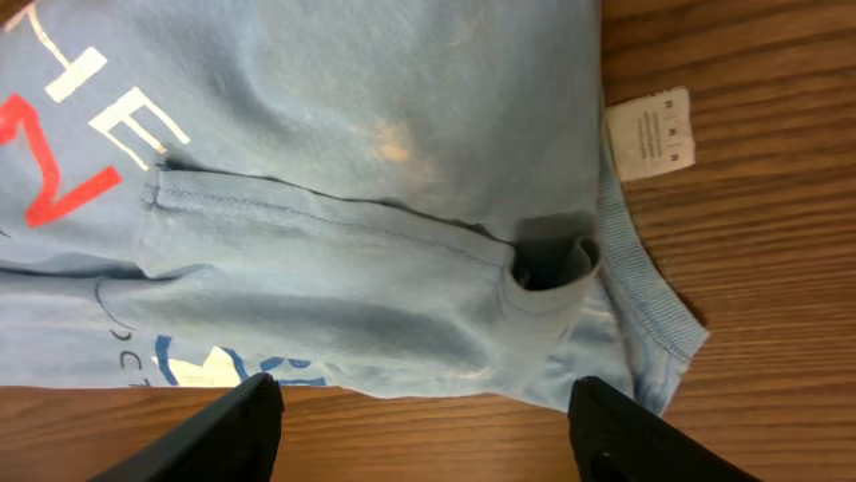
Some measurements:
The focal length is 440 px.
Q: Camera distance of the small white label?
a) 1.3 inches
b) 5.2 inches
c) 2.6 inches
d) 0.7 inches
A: b) 5.2 inches
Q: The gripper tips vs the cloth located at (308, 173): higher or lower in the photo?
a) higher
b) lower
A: b) lower
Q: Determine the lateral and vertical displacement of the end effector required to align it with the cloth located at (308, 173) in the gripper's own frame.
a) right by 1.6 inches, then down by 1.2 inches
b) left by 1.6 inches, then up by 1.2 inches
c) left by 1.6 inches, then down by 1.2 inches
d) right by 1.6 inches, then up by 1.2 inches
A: b) left by 1.6 inches, then up by 1.2 inches
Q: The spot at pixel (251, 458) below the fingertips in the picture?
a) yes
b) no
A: a) yes
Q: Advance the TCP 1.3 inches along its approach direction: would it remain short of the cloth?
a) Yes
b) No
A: a) Yes
